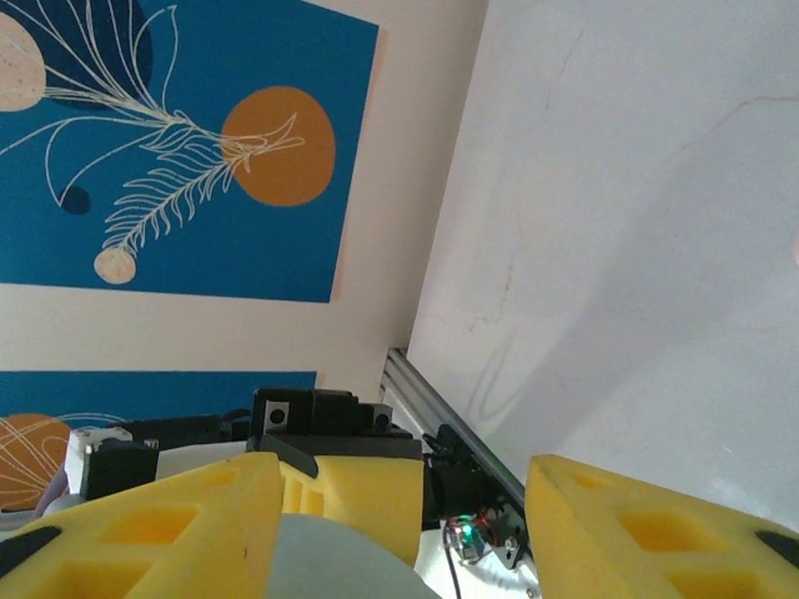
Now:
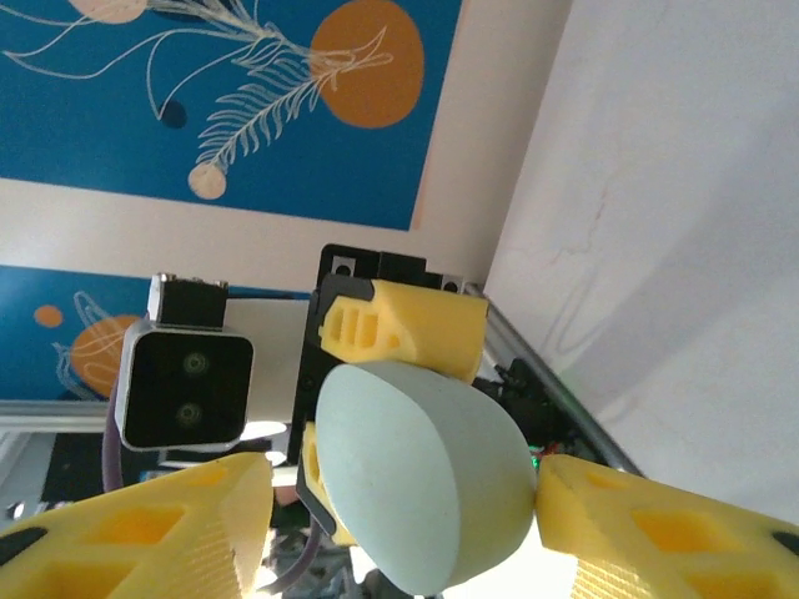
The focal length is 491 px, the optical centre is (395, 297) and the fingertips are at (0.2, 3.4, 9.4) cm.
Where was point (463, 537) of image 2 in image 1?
out of view
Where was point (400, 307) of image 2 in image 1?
[345, 493]
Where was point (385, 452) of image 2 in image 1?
out of view
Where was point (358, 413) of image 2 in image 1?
out of view
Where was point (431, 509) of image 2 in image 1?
out of view
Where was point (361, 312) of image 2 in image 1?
[305, 487]
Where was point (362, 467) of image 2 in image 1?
out of view
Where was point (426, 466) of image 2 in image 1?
out of view
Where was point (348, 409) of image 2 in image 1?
out of view
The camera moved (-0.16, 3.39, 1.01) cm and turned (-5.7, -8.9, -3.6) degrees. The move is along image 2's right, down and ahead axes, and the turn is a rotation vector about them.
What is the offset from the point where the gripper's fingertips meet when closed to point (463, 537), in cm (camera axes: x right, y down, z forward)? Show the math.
Match in image 1: out of view, so can't triangulate
Depth by eye ≈ 8.1 cm
Right of the camera = (x − centre x) × depth / focal length = (463 − 395) × 8.1 / 491 = 1.1 cm
Down from the camera = (y − centre y) × depth / focal length = (537 − 297) × 8.1 / 491 = 4.0 cm
From the fingertips = (right, down, depth) − fingertips = (1.1, 4.0, 8.1) − (0.2, 3.4, 9.4) = (0.9, 0.6, -1.3) cm
Between the fingers? yes
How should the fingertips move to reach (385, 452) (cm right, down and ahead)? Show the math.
Match in image 1: out of view, so can't triangulate
Depth by eye ≈ 9.5 cm
Right of the camera = (x − centre x) × depth / focal length = (385 − 395) × 9.5 / 491 = -0.2 cm
Down from the camera = (y − centre y) × depth / focal length = (452 − 297) × 9.5 / 491 = 3.0 cm
From the fingertips = (right, down, depth) − fingertips = (-0.2, 3.0, 9.5) − (0.2, 3.4, 9.4) = (-0.4, -0.4, 0.1) cm
Between the fingers? yes
